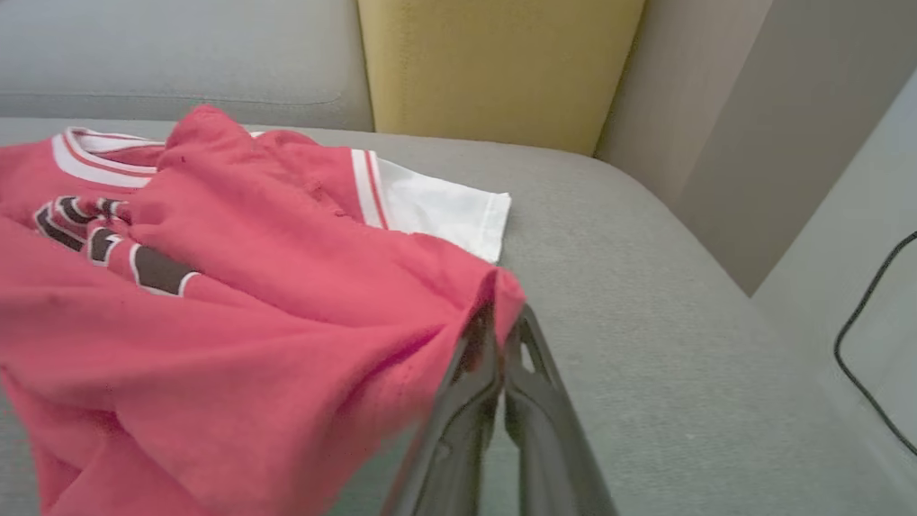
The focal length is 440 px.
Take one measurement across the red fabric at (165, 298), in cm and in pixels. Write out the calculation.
True span ≈ 21.6 cm
Edges: (24, 425), (335, 147)
Span in the image = √((335 − 24)² + (425 − 147)²) = 417 px
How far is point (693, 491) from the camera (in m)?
0.214
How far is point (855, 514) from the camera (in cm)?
21.5
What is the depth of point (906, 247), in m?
0.491
